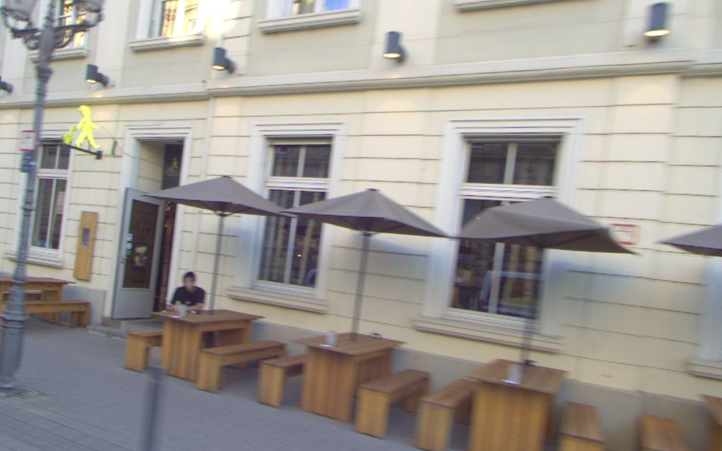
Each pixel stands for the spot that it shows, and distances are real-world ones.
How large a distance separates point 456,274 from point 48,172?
845cm

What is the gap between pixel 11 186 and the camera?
11099mm

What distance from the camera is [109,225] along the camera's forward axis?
9.81 metres

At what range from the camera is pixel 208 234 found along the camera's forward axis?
8.67 metres

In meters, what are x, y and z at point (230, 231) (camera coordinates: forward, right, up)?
(8.53, -2.02, -0.09)

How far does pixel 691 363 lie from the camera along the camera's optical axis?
5986mm

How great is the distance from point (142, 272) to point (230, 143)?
311cm

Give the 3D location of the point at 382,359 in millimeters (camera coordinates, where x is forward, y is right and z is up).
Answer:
(6842, 260, -1597)

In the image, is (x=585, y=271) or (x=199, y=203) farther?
(x=199, y=203)

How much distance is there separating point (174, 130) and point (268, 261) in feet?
8.90

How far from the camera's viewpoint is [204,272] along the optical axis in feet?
28.3

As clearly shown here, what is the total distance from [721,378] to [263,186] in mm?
6119

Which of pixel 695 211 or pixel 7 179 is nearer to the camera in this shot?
pixel 695 211

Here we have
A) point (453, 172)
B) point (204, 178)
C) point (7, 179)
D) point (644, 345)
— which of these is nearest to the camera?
point (644, 345)

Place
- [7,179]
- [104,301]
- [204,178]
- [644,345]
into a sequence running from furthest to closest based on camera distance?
1. [7,179]
2. [104,301]
3. [204,178]
4. [644,345]

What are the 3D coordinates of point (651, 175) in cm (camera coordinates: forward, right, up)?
(626, 304, 49)

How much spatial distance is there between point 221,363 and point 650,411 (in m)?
4.71

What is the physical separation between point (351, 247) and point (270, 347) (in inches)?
66.9

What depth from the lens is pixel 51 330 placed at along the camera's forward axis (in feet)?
29.3

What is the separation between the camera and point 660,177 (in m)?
6.23

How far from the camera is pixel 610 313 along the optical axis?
624 cm

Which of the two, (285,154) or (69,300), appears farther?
(69,300)

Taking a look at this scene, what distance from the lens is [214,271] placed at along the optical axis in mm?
8553
